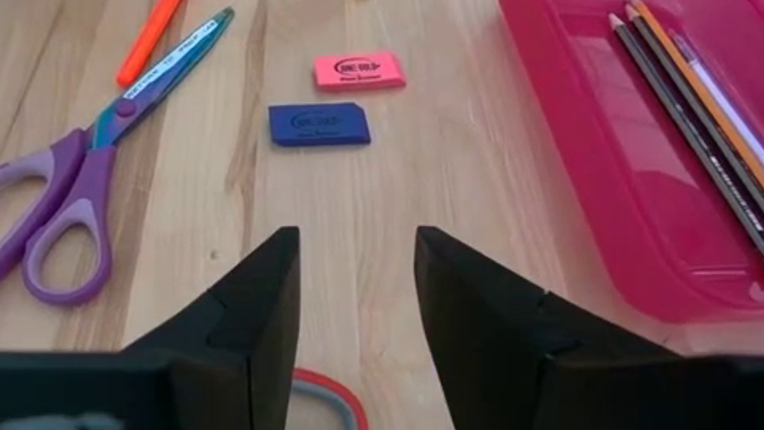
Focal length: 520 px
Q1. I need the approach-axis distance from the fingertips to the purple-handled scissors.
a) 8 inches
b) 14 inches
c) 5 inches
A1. c)

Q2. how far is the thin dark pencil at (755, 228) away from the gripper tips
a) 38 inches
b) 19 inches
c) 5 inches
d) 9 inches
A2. d)

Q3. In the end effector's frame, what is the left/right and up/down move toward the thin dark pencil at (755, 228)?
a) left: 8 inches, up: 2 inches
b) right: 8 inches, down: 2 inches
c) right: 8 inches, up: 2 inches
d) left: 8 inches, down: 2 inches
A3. b)

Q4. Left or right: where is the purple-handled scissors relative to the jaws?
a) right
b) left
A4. b)

